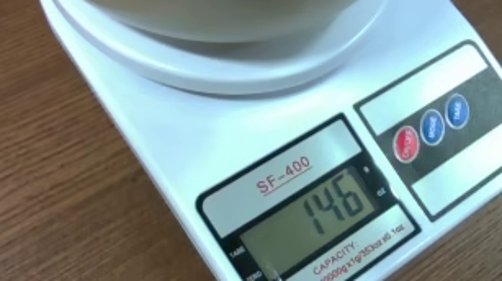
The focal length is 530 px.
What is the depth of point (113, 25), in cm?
18.9
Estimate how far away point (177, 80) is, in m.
0.191
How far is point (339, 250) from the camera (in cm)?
19.7
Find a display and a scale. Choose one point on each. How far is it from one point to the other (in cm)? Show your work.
Display: at (316, 218), depth ~ 19.7 cm
Scale: at (327, 139), depth ~ 20.5 cm
Offset across the image ~ 3.0 cm
Depth offset = 20.5 - 19.7 = 0.8 cm
Total distance = sqrt(offset across the image**2 + depth offset**2) = sqrt(3.0**2 + 0.8**2) = 3.1 cm
